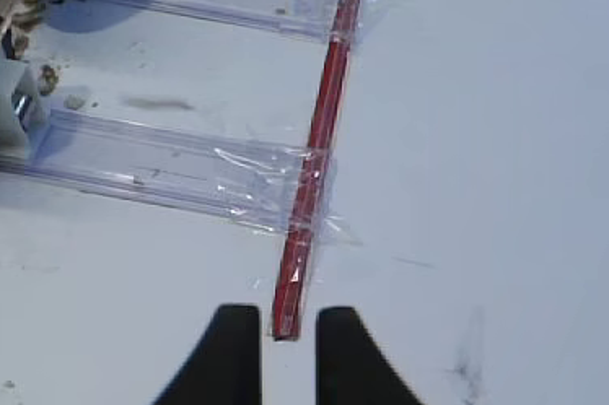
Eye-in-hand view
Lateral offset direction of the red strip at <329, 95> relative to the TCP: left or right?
right

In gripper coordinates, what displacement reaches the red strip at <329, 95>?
right by 2.0 cm, then down by 3.8 cm, then forward by 25.2 cm

